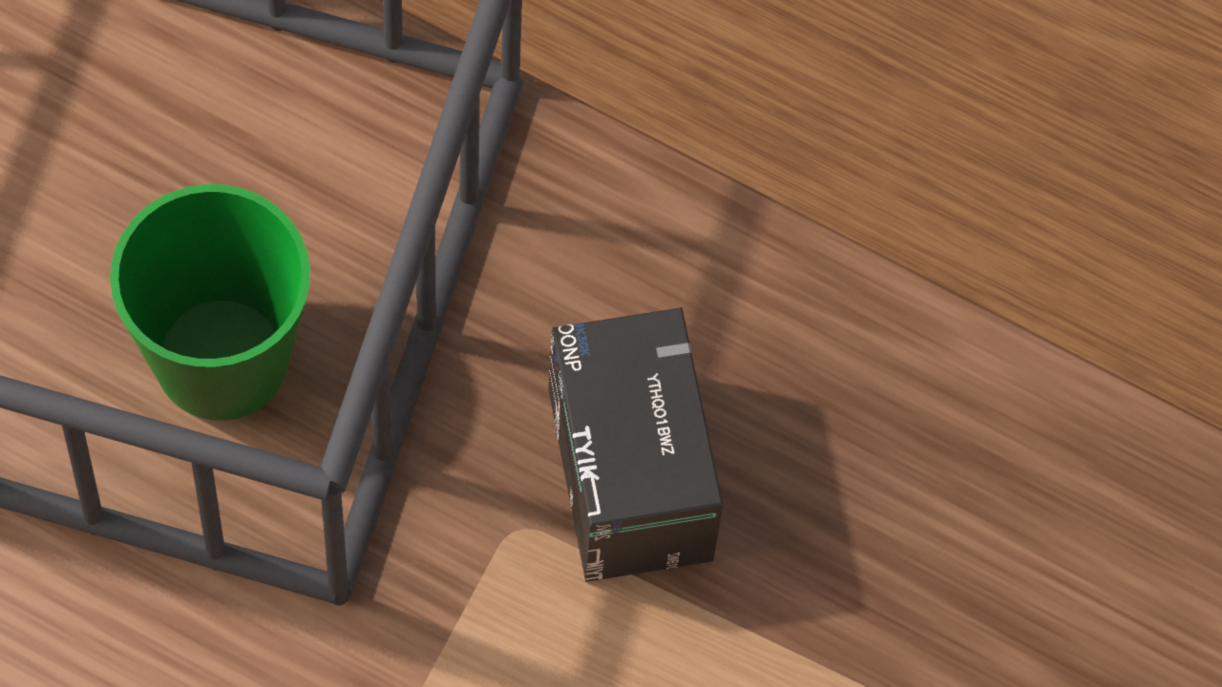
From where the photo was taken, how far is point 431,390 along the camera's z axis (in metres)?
1.529

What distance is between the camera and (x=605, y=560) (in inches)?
58.38

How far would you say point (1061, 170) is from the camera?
2378 mm

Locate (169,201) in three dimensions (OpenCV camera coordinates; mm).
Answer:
(-157, -50, 1470)

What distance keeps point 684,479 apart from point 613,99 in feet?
3.120

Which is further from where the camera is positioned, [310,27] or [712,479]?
[310,27]

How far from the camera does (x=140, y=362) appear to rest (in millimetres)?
1530

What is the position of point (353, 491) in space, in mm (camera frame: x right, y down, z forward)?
(-94, 54, 1513)

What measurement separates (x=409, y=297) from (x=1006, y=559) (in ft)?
0.825

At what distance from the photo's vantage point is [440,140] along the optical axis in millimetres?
1438

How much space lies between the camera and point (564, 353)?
147.0cm

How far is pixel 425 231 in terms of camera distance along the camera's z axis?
1425 mm

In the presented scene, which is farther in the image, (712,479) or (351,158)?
(351,158)

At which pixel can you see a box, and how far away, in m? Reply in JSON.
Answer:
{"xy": [634, 444], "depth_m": 1.458}

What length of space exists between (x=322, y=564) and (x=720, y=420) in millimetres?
156

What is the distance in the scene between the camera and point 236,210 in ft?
4.858

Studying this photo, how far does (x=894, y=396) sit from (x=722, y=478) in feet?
0.237
